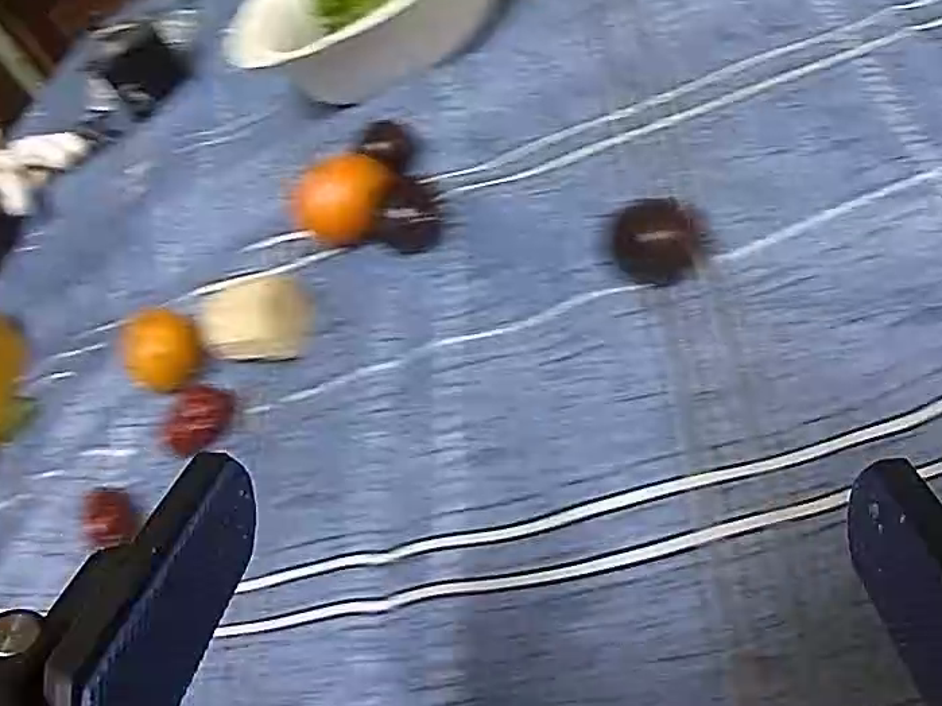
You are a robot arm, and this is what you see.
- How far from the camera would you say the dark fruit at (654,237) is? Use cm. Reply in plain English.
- From where the picture was taken, the dark fruit at (654,237) is about 22.7 cm away.
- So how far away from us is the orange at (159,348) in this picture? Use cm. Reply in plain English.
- From where the picture was taken, the orange at (159,348) is about 28.7 cm away.
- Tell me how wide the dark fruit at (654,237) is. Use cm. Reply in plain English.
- The real width of the dark fruit at (654,237) is roughly 2.8 cm.
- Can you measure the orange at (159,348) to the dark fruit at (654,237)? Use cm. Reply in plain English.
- The actual distance between the orange at (159,348) and the dark fruit at (654,237) is close to 19.1 cm.
